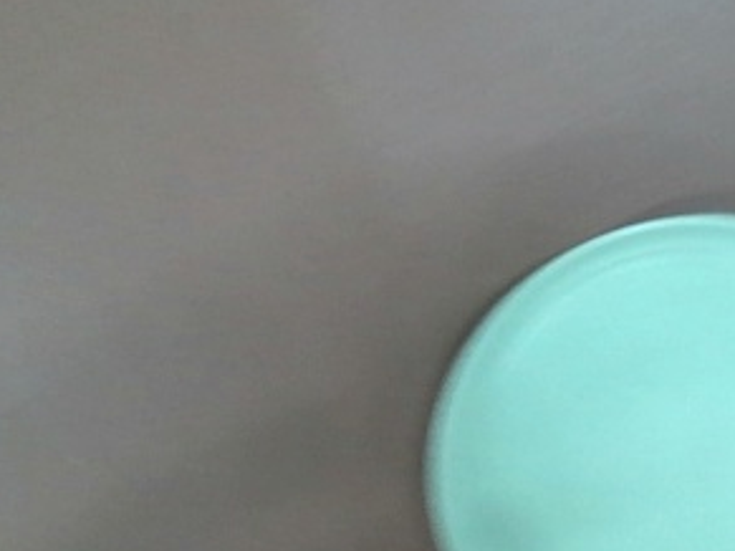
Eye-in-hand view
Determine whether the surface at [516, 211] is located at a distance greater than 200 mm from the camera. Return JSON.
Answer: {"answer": true}
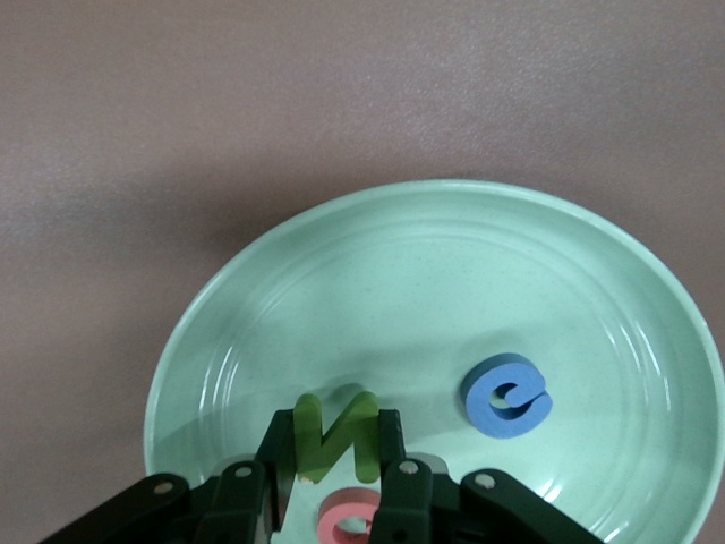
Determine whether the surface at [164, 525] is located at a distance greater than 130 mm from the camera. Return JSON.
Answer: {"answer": false}
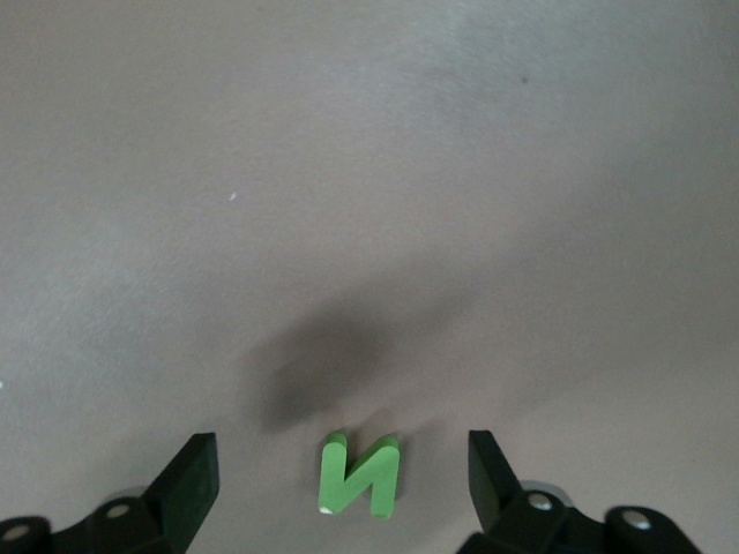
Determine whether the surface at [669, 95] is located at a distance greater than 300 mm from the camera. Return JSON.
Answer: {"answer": false}
